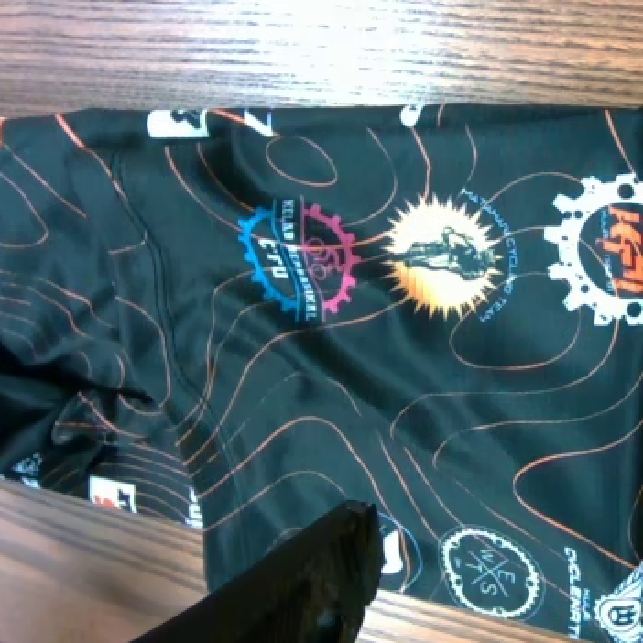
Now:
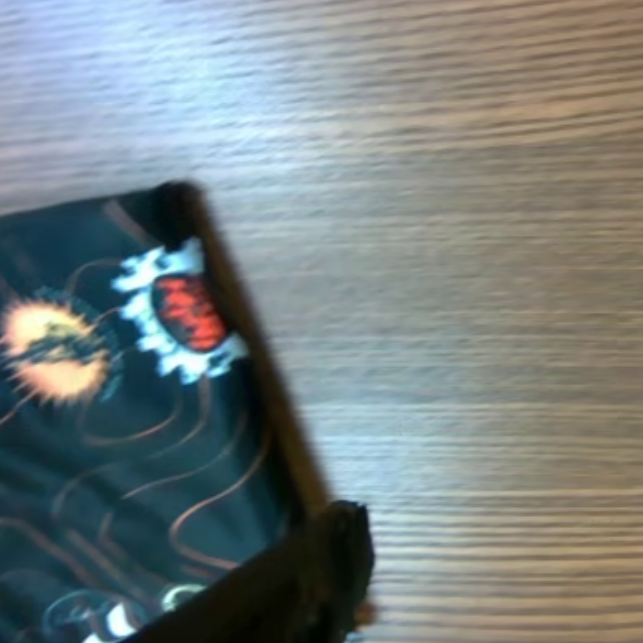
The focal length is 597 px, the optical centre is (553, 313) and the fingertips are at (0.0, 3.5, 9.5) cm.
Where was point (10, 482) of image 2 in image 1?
[348, 382]
